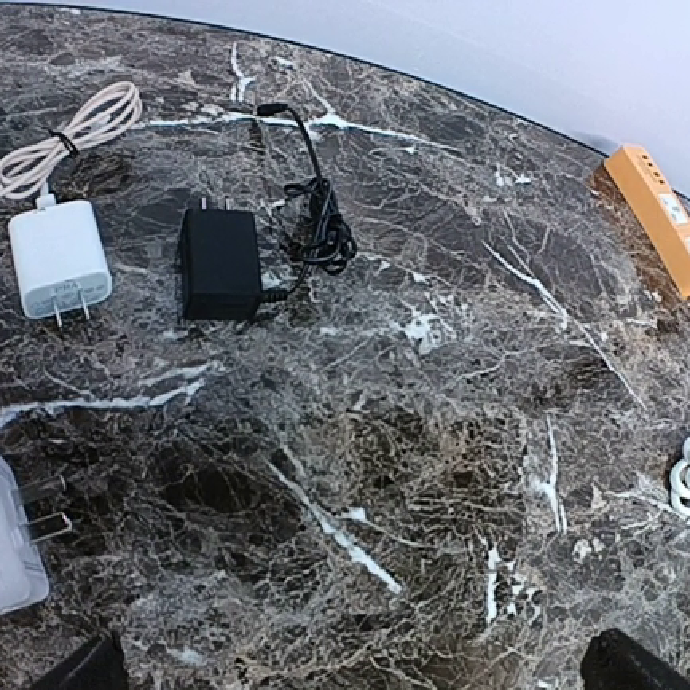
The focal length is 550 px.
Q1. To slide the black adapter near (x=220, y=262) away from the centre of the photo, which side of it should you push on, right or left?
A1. right

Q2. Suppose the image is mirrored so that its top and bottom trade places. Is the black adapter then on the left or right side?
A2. left

